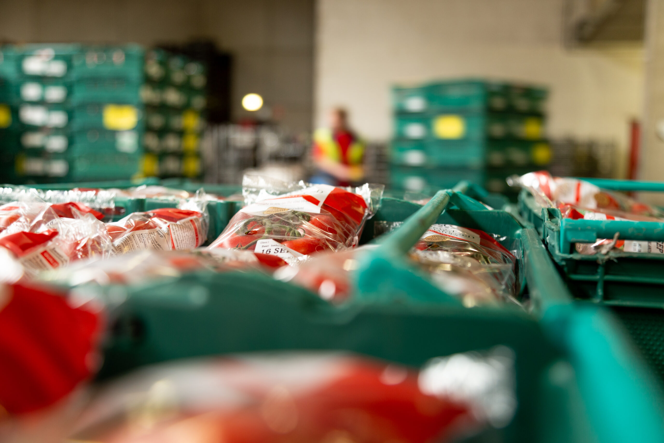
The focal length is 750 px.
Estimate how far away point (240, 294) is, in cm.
92.6
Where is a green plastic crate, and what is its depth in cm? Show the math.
Position in the image: (469, 97)
Edges: (392, 96), (546, 97)
Size in pixels = sqrt((546 - 392)**2 + (97 - 96)**2) = 154 px
Real size ~ 65.3 cm
Distance = focal length * real size / size in pixels = 750 * 65.3 / 154 = 318.0 cm
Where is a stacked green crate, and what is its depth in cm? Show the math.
Position in the image: (466, 134)
Edges: (392, 142), (543, 125)
Size in pixels = sqrt((543 - 392)**2 + (142 - 125)**2) = 152 px
Real size ~ 65.9 cm
Distance = focal length * real size / size in pixels = 750 * 65.9 / 152 = 325.2 cm
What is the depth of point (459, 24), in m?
4.226
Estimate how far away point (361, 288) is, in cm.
93.8
